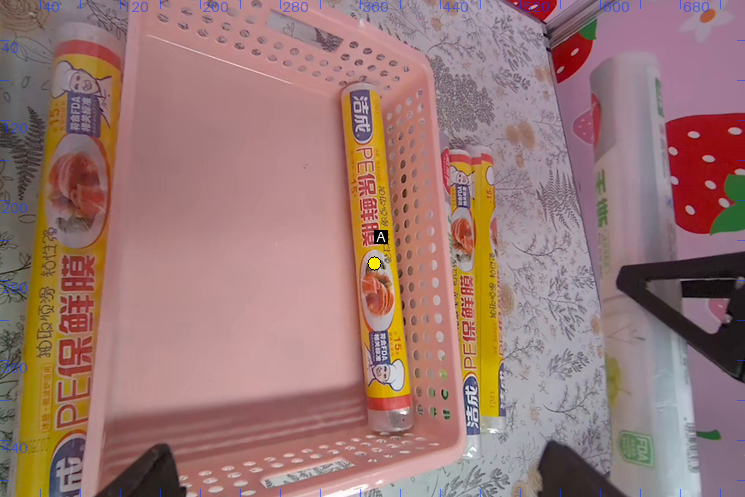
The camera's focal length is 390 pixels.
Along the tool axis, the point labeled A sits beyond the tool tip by 9.4 in.
